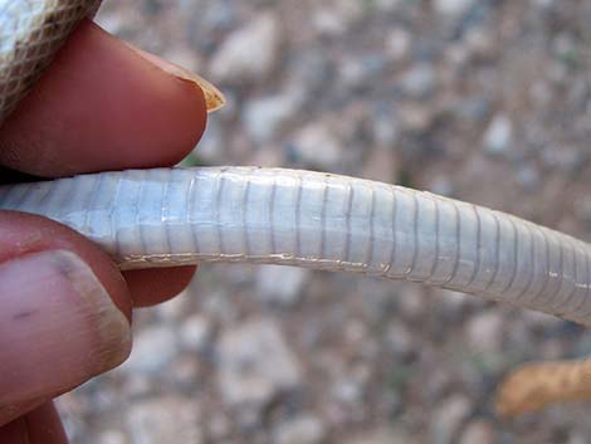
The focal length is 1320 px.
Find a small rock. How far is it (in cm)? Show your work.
Position in the image: (255, 364)
Edge pixels: (252, 410), (262, 320)
Span in the image = sqrt((262 - 252)**2 + (410 - 320)**2) = 91 px
Actual span ~ 4.2 cm
Distance = focal length * actual span / span in the image = 1320 * 4.2 / 91 = 60.9 cm
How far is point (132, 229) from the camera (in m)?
0.410
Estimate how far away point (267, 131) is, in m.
0.664
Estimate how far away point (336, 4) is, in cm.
70.1
